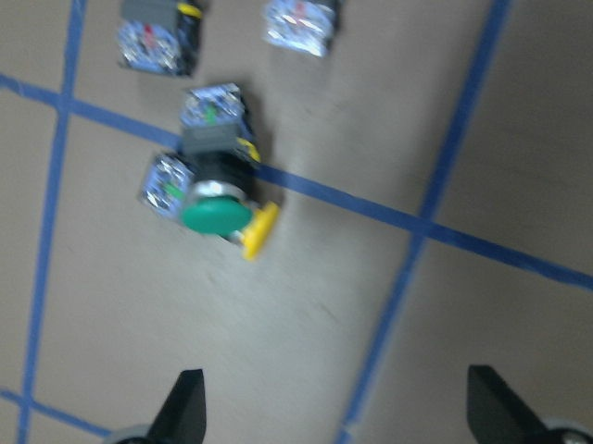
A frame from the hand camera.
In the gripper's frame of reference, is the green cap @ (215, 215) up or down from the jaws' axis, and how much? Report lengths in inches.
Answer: Shift 2.0 inches up.
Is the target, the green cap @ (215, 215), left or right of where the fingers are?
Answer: My answer: left.
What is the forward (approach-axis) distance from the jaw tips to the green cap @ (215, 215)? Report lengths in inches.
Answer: About 3.9 inches, forward only.
